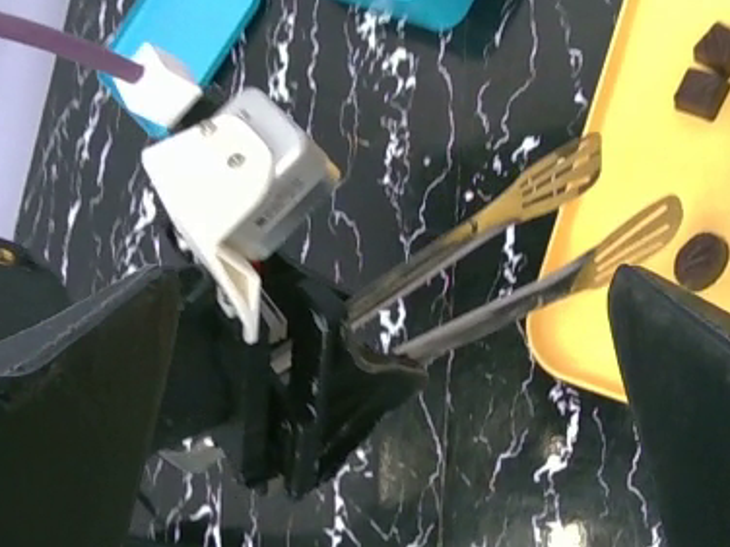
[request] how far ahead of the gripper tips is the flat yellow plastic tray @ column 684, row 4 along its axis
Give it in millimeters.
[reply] 327mm
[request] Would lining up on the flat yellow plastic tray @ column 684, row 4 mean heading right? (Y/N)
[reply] Y
